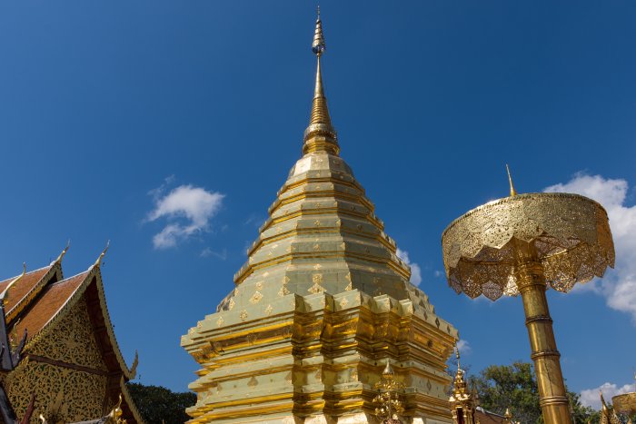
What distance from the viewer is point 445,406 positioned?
8.09 m

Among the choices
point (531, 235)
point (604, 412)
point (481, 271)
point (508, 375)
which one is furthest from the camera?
point (508, 375)

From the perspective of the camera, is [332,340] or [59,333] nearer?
[332,340]

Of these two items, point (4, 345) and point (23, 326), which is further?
point (23, 326)

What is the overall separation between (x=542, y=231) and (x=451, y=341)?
12.8 ft

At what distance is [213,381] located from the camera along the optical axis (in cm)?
802

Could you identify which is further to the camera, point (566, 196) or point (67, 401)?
point (67, 401)

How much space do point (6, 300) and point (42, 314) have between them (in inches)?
28.9

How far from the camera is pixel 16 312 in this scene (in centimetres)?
1059

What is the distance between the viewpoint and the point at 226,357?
8062mm

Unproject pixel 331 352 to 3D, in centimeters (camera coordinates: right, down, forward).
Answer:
(17, 185, 764)

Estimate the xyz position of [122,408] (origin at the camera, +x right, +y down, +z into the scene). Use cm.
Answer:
(-359, 360, 1066)

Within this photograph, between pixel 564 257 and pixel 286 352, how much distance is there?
12.0 ft

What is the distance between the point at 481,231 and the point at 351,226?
3906 mm

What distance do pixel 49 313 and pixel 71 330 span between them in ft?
1.60

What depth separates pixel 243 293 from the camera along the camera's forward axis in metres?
8.66

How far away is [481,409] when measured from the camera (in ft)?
54.7

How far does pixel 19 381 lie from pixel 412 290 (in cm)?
639

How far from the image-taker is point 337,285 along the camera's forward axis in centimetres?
829

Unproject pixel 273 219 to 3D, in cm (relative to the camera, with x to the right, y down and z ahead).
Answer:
(-78, 13, 1025)

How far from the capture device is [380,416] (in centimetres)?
626

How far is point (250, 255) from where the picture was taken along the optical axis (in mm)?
10578

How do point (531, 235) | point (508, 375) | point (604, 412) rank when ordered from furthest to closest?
1. point (508, 375)
2. point (604, 412)
3. point (531, 235)
